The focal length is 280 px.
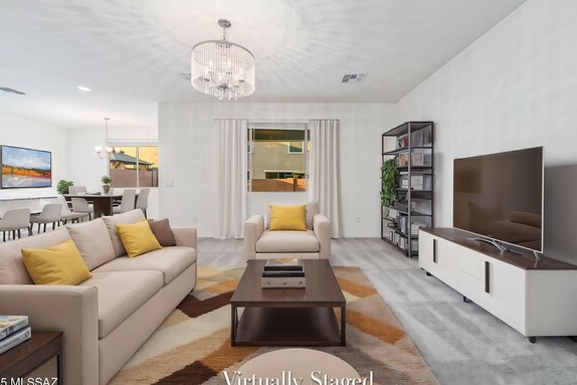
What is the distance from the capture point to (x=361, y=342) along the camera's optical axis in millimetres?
1965

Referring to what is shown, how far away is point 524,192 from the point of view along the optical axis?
2200 mm

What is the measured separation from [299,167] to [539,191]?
407cm

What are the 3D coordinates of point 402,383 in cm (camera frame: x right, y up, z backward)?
(64, -107, -158)

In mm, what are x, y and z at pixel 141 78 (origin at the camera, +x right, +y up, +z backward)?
(-2277, 1762, -4345)

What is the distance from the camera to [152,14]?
2663 millimetres

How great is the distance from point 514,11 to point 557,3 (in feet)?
1.50

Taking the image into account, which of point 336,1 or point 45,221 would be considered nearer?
point 336,1

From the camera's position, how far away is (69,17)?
274cm

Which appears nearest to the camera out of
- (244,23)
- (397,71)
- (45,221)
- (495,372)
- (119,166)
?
(495,372)

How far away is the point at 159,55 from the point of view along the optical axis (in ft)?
11.7

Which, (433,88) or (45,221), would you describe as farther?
(45,221)

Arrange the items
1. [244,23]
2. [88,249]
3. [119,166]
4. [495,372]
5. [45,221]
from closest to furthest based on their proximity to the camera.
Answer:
[495,372]
[88,249]
[244,23]
[45,221]
[119,166]

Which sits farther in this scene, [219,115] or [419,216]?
[219,115]

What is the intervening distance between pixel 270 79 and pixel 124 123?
5.23 meters

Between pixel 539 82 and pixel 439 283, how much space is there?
2.14 metres

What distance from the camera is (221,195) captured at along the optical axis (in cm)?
562

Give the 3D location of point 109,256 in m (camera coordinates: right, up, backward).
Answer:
(-1.56, -0.56, -2.47)

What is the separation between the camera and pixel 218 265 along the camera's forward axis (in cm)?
380

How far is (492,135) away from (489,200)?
0.81m

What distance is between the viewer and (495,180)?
8.29 feet

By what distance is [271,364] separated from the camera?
1124mm

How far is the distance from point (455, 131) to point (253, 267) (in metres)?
3.05
